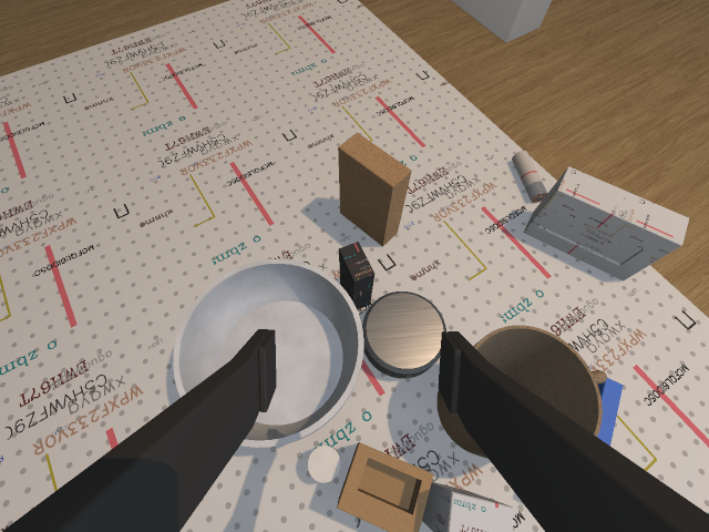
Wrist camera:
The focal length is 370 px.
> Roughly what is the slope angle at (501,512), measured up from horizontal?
Around 0°
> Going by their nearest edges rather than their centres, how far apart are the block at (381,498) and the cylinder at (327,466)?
Around 0.007 meters
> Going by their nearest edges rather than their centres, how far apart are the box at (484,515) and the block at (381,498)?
Around 0.006 meters
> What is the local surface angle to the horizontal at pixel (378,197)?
Around 90°
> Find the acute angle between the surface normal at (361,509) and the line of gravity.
Around 0°
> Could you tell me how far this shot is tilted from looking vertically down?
Around 26°
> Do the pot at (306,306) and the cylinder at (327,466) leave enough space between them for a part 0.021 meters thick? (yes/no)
No
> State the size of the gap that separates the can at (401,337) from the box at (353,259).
Around 0.007 meters
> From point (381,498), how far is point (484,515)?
Around 0.090 meters
